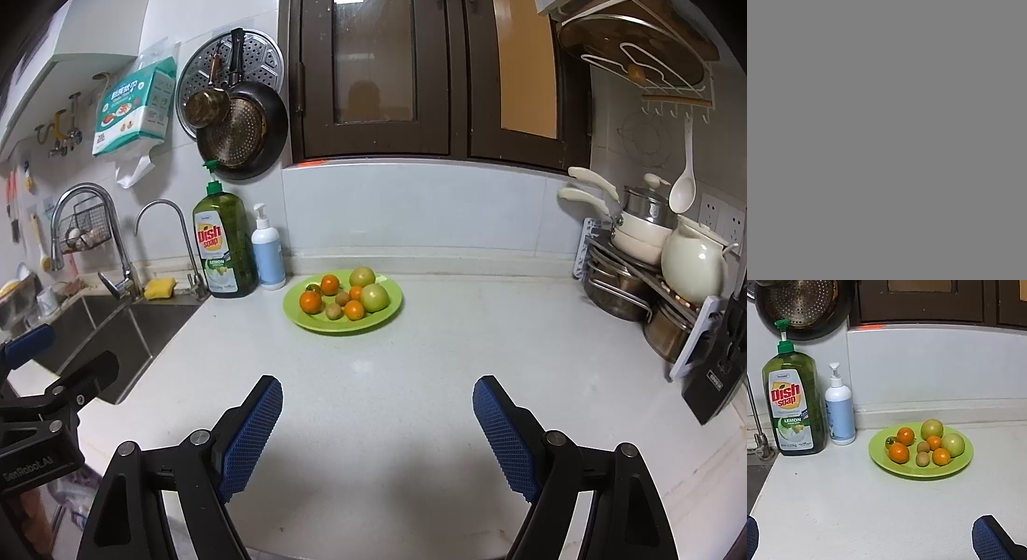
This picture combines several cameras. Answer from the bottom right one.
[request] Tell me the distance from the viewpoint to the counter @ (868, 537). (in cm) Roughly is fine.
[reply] About 36 centimetres.
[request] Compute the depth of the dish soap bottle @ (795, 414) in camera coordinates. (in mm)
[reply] About 524 millimetres.
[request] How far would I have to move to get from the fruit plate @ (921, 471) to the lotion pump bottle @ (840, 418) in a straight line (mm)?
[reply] About 216 millimetres.
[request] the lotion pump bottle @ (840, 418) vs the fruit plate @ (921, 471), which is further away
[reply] The lotion pump bottle.
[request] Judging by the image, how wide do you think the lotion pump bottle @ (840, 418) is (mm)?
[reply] About 60 millimetres.
